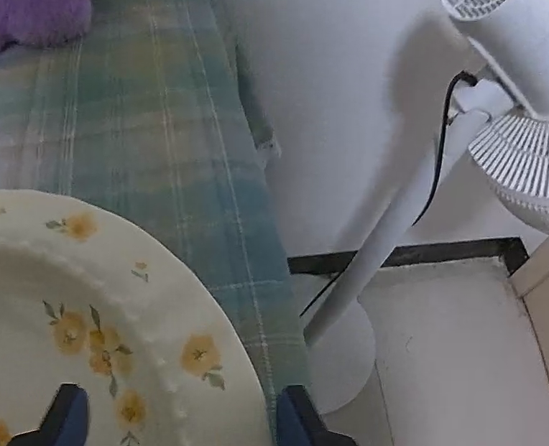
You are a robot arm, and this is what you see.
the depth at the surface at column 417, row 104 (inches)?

24.1 inches

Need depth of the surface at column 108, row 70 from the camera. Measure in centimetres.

24.2 centimetres

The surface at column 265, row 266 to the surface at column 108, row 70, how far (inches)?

6.2 inches

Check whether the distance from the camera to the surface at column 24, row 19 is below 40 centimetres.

yep

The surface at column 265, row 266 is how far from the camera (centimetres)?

18.1 centimetres

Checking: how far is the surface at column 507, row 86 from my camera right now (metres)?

0.360 metres

